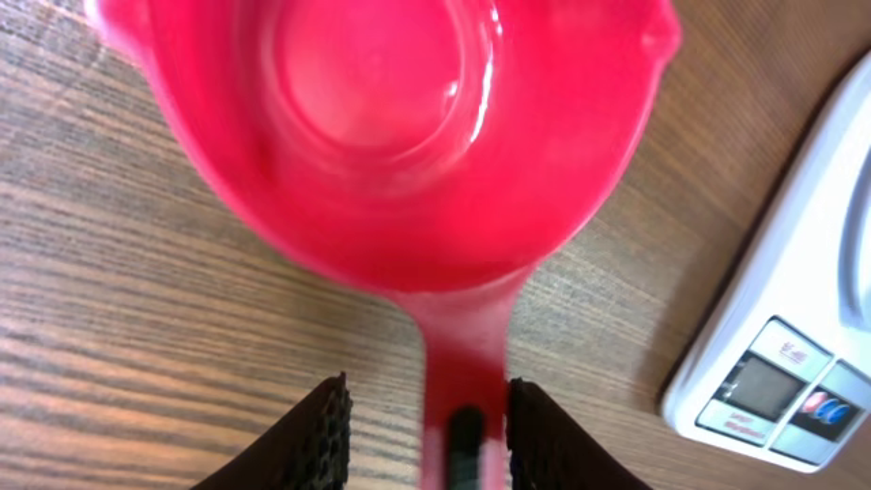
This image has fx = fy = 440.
Query: Tell me the gap between the fingertips and the scale at pixel [766, 399]. No need to be exact.
Result: 7 inches
Query: fingertips to the scoop at pixel [410, 129] under 4 inches?
Result: yes
